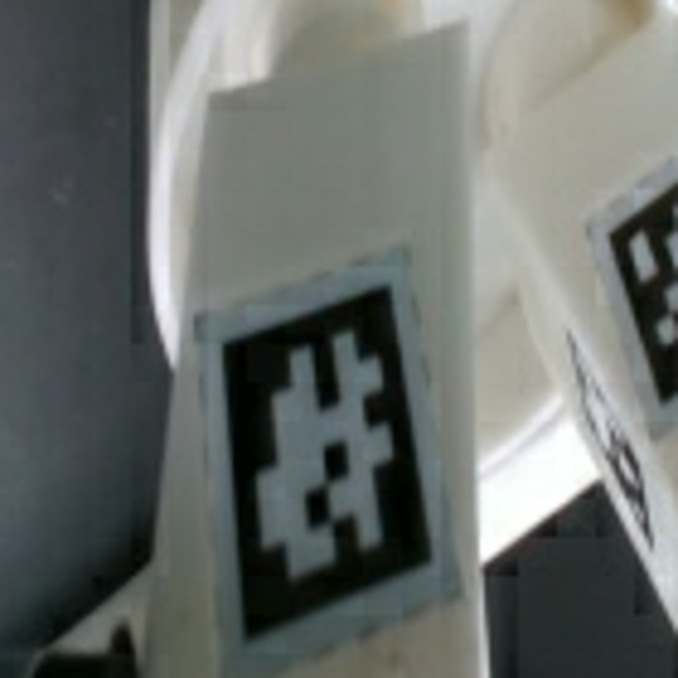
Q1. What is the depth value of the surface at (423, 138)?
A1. ~0.106 metres.

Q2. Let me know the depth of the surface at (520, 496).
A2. ~0.189 metres.

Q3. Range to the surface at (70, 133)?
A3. ~0.160 metres.

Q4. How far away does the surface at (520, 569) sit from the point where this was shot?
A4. ~0.267 metres.

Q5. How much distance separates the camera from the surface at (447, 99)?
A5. ~0.108 metres.

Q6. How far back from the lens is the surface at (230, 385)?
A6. ~0.099 metres.

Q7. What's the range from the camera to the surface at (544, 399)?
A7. ~0.180 metres.

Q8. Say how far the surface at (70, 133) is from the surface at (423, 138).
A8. ~0.086 metres.

